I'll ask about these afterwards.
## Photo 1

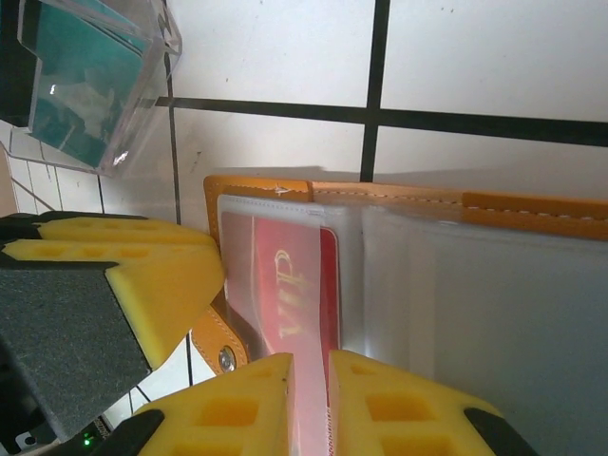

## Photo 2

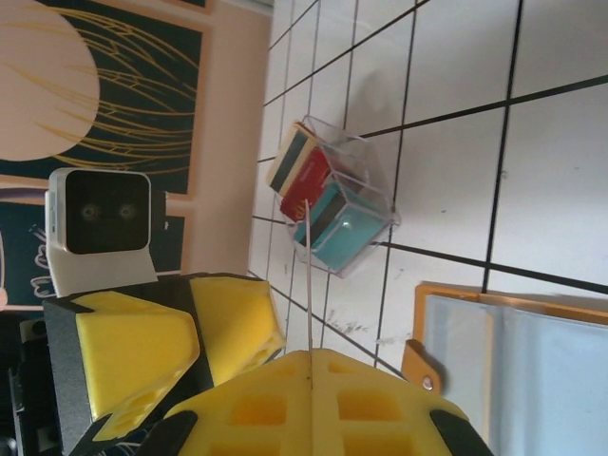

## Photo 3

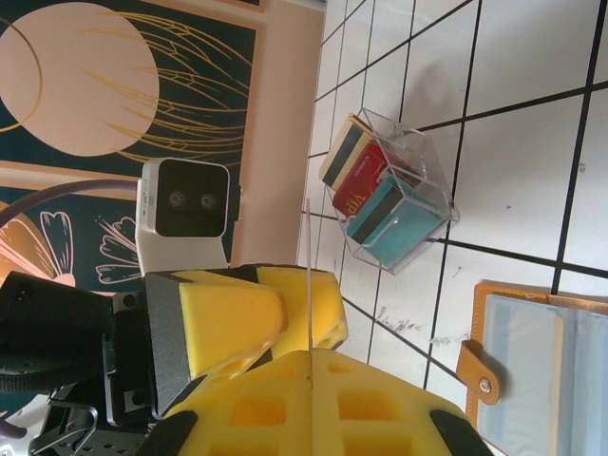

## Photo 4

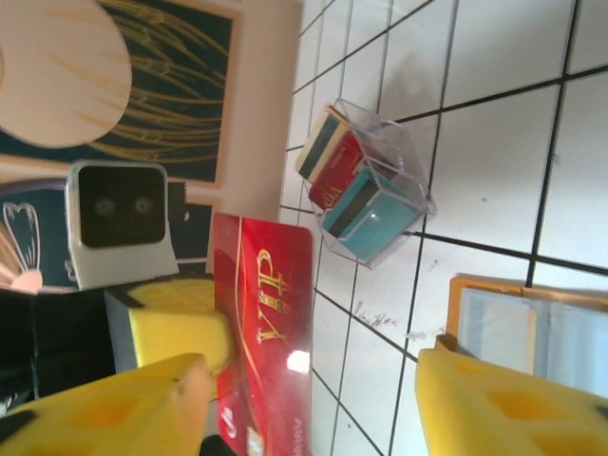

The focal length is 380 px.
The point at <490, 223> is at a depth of 24.3 cm.
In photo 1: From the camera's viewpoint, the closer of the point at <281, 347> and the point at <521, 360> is the point at <521, 360>.
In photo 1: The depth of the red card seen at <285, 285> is 11.3 cm.
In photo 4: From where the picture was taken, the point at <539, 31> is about 22.1 cm away.
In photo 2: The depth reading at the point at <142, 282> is 19.1 cm.
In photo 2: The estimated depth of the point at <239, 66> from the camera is 72.7 cm.
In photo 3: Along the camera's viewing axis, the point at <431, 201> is 30.2 cm out.
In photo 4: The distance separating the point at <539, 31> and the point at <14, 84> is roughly 72.1 cm.
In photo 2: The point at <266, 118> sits 65.3 cm from the camera.
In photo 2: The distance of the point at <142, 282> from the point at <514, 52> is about 25.0 cm.
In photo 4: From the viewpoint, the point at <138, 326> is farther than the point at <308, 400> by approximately 3.1 cm.
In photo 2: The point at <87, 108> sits 63.8 cm from the camera.
